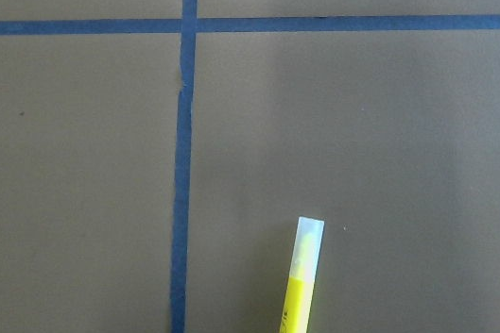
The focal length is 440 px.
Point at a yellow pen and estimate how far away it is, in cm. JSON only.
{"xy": [310, 231], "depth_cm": 26.5}
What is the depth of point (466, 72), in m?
0.286
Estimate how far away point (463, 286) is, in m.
0.266
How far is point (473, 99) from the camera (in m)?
0.283
